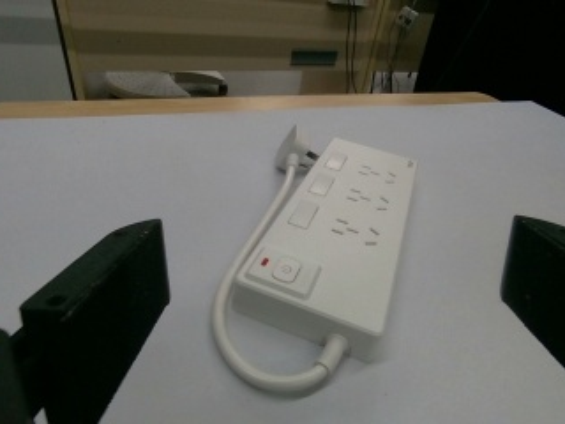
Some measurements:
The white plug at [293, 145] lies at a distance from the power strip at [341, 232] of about 11.4 centimeters.
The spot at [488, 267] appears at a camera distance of 28.4 centimeters.
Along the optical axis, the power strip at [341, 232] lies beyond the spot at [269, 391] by 6.9 centimeters.
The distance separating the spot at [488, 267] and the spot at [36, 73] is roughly 139.4 centimeters.
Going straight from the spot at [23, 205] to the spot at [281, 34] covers 138.0 centimeters.
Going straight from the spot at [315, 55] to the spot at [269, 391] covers 156.9 centimeters.
